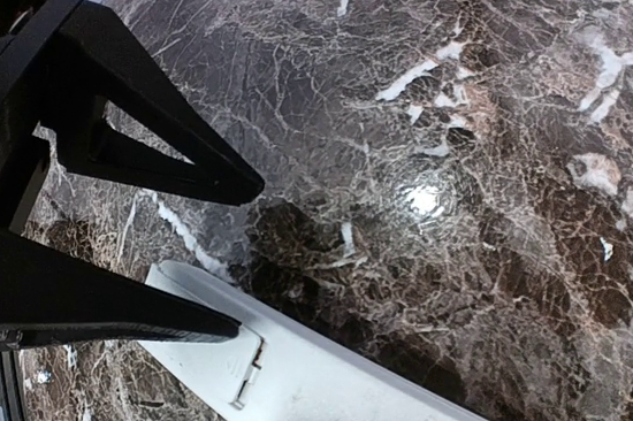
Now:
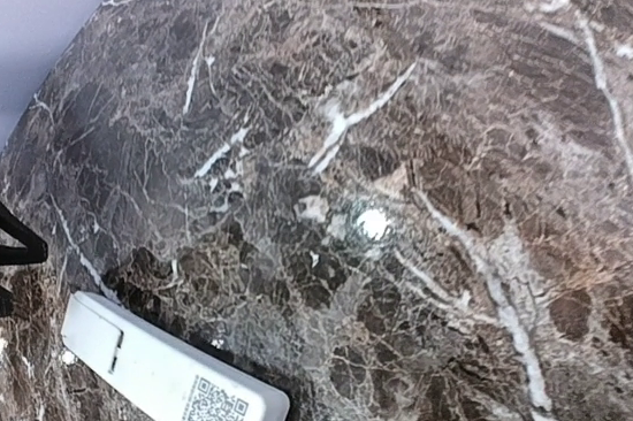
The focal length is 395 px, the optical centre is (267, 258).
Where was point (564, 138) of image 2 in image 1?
out of view
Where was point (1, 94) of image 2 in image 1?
hidden
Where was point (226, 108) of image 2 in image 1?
[417, 13]
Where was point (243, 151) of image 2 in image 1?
[463, 72]
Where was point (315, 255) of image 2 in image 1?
[608, 245]
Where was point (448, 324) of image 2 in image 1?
out of view
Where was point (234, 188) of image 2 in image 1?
[456, 122]
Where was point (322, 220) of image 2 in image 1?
[614, 192]
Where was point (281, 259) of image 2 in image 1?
[554, 243]
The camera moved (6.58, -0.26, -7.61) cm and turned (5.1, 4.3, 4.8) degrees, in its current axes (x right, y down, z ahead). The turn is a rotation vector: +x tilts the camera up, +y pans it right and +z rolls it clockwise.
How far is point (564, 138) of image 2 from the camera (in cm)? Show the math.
In image 1: out of view, so can't triangulate
Depth by eye ≈ 11.5 cm
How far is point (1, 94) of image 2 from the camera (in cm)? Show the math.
In image 1: hidden, so can't triangulate
Depth by eye ≈ 45.6 cm
